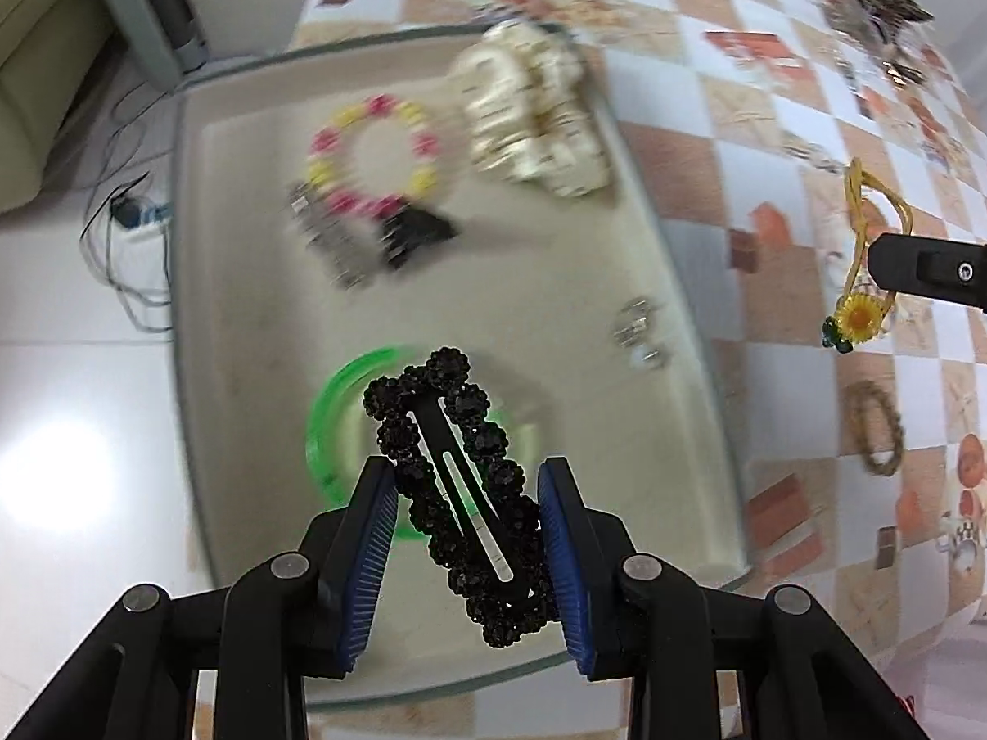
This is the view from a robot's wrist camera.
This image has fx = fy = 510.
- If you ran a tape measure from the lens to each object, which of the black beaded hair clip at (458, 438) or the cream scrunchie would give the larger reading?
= the cream scrunchie
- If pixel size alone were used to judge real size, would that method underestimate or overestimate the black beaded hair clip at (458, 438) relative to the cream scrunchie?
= overestimate
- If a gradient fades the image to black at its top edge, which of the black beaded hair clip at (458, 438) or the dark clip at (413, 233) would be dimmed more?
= the dark clip
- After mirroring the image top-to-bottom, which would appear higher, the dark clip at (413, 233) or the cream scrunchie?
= the dark clip
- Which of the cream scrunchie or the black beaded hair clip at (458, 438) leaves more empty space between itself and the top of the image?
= the black beaded hair clip
